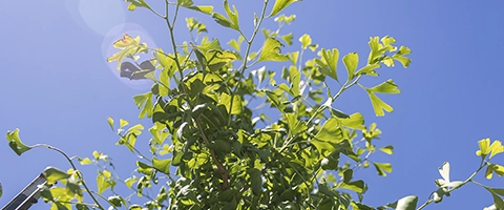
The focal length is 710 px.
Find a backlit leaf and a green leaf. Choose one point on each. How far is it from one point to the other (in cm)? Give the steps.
Backlit leaf: at (328, 137), depth ≈ 118.6 cm
Green leaf: at (127, 48), depth ≈ 116.3 cm
Difference in the image plane ≈ 36.4 cm
Depth difference = 118.6 - 116.3 = 2.3 cm
Total distance = √(difference in the image plane² + depth difference²) = √(36.4² + 2.3²) = 36.5 cm
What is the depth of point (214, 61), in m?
1.190
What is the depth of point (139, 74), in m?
1.162
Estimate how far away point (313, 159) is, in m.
1.304
